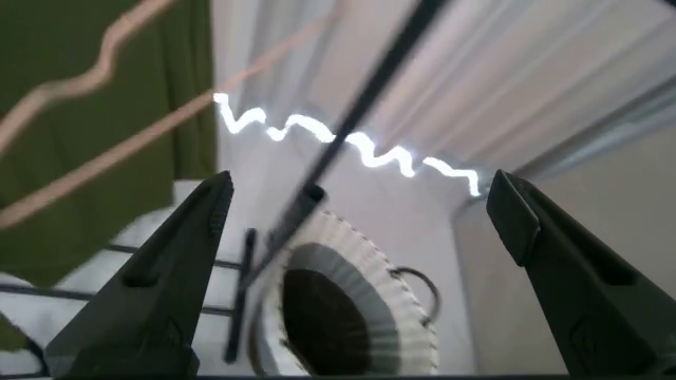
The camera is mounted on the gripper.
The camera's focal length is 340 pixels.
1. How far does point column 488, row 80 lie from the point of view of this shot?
1.17 metres
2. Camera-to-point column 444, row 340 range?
1.32 metres
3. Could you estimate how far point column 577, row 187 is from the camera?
1.15 metres
